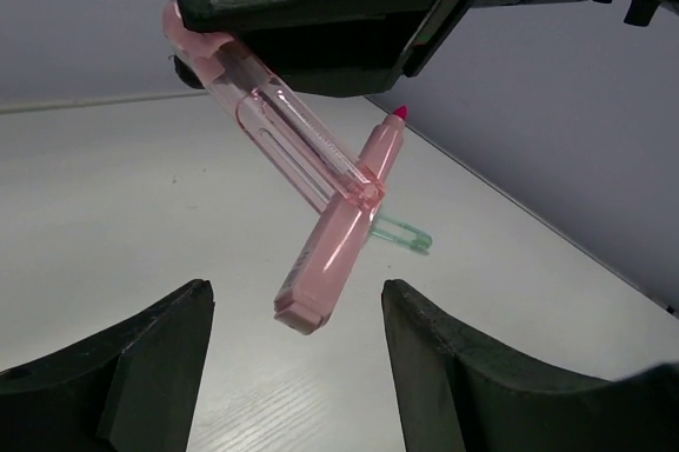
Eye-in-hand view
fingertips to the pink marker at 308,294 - 3 cm
